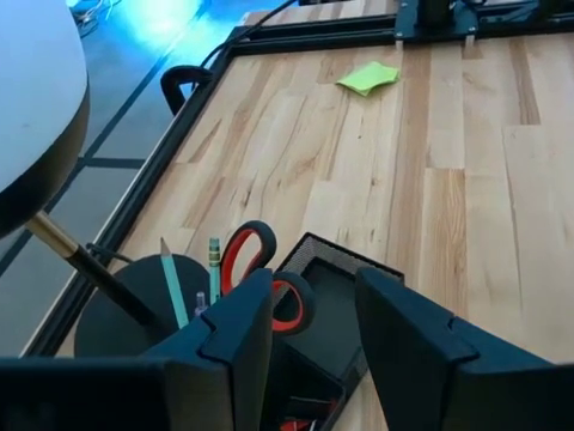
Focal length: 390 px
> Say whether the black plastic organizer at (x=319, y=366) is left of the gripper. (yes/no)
No.
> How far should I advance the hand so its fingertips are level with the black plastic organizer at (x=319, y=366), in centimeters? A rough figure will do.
17
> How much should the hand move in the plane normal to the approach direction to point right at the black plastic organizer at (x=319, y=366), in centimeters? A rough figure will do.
2 right and 18 down
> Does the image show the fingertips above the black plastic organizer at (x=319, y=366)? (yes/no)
Yes.
